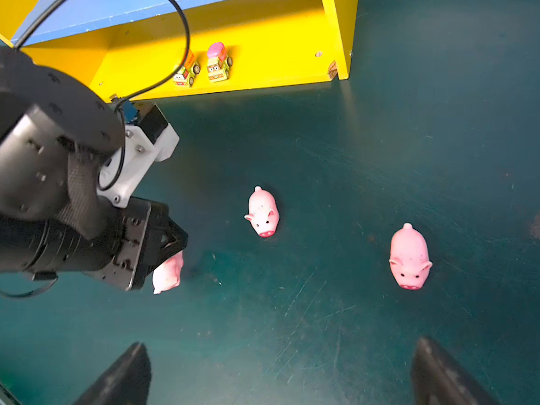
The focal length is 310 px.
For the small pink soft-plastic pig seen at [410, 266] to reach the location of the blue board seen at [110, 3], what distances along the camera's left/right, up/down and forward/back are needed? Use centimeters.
left by 34.2 cm; up by 29.8 cm; forward by 16.4 cm
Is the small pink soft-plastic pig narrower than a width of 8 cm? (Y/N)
Y
